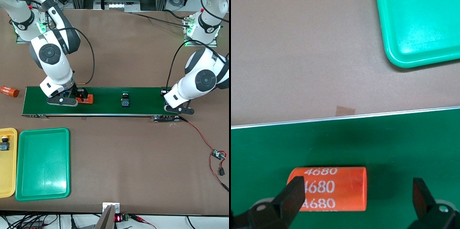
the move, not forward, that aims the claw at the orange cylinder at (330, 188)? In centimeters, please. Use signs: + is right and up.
-3.2, -1.9
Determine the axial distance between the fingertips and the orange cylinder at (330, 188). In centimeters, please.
2.4
